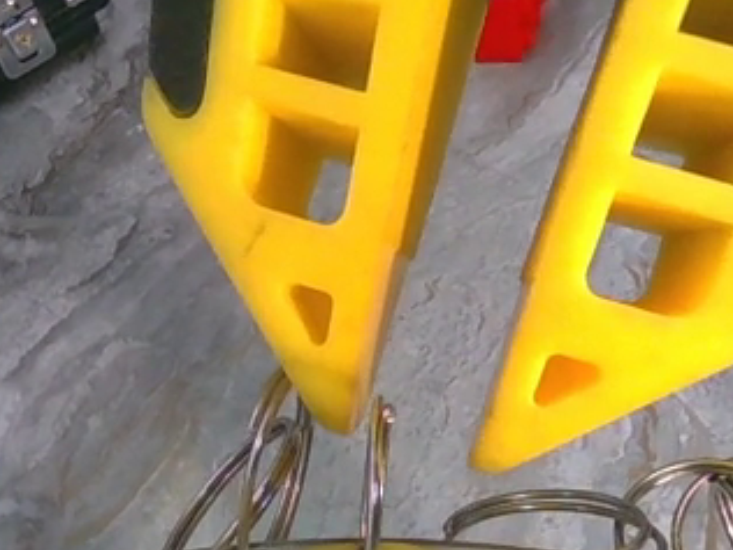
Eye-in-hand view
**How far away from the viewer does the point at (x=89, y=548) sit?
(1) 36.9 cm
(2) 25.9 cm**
2

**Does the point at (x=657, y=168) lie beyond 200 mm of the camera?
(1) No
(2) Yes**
1

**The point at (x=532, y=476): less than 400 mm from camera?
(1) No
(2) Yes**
2

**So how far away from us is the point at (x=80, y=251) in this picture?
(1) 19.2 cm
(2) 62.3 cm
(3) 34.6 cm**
3

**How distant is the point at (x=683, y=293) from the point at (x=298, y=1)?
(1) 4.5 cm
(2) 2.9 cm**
1

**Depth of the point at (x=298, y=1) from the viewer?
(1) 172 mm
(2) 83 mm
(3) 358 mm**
2

